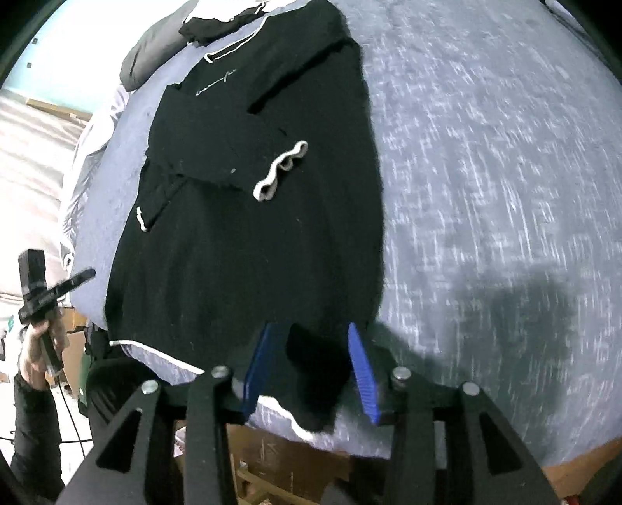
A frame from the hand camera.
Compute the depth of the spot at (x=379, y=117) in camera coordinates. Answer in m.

0.154 m

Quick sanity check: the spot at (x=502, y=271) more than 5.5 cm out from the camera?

yep

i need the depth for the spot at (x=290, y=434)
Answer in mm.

147 mm

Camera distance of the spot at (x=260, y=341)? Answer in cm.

9.6 cm

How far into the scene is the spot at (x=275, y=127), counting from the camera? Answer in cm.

19.7 cm

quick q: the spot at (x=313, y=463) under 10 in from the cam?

nope

